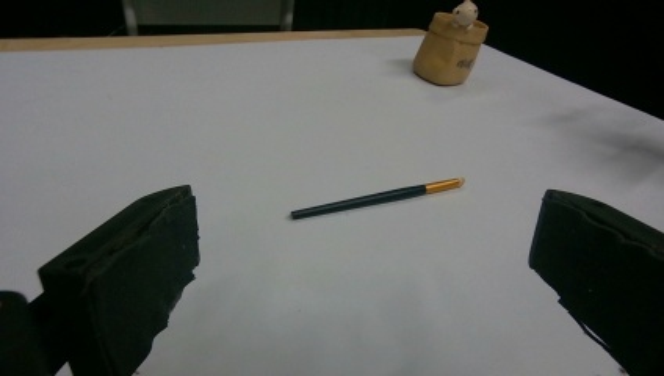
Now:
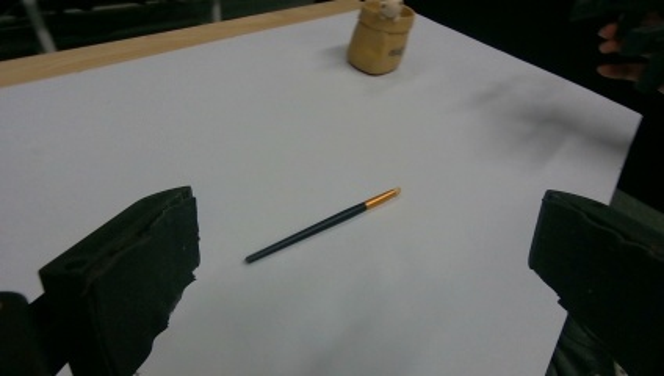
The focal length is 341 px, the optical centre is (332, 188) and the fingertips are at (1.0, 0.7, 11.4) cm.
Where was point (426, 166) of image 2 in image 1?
[493, 167]
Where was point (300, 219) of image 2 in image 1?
[352, 191]
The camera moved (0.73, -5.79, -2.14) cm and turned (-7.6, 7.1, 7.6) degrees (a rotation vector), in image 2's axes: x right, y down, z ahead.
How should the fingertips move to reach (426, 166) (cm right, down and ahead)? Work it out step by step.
In image 1: (493, 167)
Lens distortion: small
Without the rotation = (493, 167) rotated by (7.6, -7.1, -7.6) degrees = (440, 105)
Disparity in y = 105 − 166 = -61 px
Pixels from centre = 105 − 188 = -83 px
Depth = (focal length × move down − pixels from centre × move ahead) ÷ disparity = (341 × (-5.79) − (-83) × (-2.14)) ÷ (-61) = (-1974.39 − 177.62) ÷ (-61) = -2152.01 ÷ (-61) = 35.3 cm
Right of the camera = (x − centre x) × depth ÷ focal length = (426 − 332) × 35.3 ÷ 341 = 9.7 cm
Down from the camera = (y − centre y) × depth ÷ focal length = (166 − 188) × 35.3 ÷ 341 = -2.3 cm
Offset = (right, down, depth) − fingertips = (9.7, -2.3, 35.3) − (1.0, 0.7, 11.4) = (8.7, -3.0, 23.9) cm
Between the fingers? no
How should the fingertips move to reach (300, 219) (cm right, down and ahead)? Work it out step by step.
In image 1: (352, 191)
Lens distortion: small
Without the rotation = (352, 191) rotated by (7.6, -7.1, -7.6) degrees = (307, 146)
Disparity in y = 146 − 219 = -73 px
Pixels from centre = 146 − 188 = -42 px
Depth = (focal length × move down − pixels from centre × move ahead) ÷ disparity = (341 × (-5.79) − (-42) × (-2.14)) ÷ (-73) = (-1974.39 − 89.88) ÷ (-73) = -2064.27 ÷ (-73) = 28.3 cm
Right of the camera = (x − centre x) × depth ÷ focal length = (300 − 332) × 28.3 ÷ 341 = -2.7 cm
Down from the camera = (y − centre y) × depth ÷ focal length = (219 − 188) × 28.3 ÷ 341 = 2.6 cm
Offset = (right, down, depth) − fingertips = (-2.7, 2.6, 28.3) − (1.0, 0.7, 11.4) = (-3.7, 1.9, 16.9) cm
Between the fingers? no
